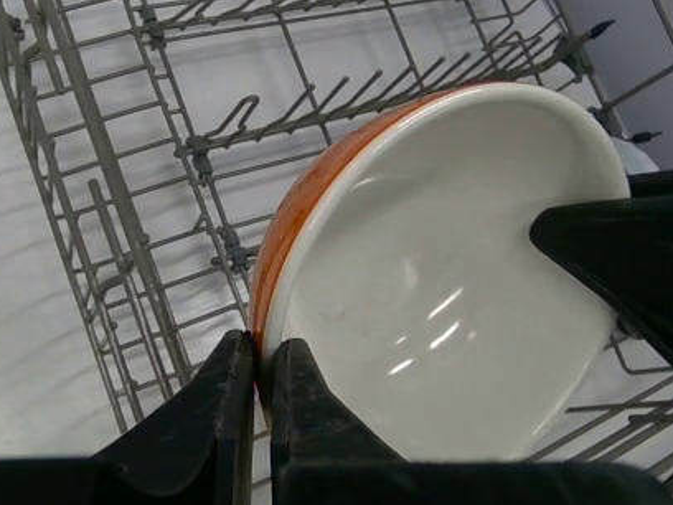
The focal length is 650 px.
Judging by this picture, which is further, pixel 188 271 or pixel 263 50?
pixel 263 50

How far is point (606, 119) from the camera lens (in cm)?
60.1

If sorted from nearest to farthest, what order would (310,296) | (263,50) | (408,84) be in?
(310,296) < (263,50) < (408,84)

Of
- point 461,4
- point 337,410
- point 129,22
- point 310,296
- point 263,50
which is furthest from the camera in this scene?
point 461,4

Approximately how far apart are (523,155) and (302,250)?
7.5 centimetres

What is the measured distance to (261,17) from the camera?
0.563 m

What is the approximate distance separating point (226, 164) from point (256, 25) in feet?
0.430

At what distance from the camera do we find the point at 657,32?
663 millimetres

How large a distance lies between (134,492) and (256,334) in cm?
9.5

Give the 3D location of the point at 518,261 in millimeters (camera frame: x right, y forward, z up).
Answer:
(56, 202, -3)

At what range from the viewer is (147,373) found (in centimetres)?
44.9

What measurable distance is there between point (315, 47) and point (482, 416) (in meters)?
0.451

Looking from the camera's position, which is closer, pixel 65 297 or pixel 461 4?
pixel 65 297

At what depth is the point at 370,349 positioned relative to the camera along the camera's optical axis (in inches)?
7.84

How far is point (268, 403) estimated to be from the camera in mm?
130

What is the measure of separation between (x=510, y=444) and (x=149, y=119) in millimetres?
390

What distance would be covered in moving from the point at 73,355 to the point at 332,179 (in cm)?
35.7

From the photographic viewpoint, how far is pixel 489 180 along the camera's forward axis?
188 millimetres

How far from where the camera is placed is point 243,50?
1.800ft

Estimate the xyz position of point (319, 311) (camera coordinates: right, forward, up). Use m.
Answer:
(-0.005, 0.192, -0.018)

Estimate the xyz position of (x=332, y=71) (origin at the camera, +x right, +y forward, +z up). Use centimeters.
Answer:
(-0.4, 57.9, 16.0)

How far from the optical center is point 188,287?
47.1cm

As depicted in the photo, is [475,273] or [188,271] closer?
[475,273]
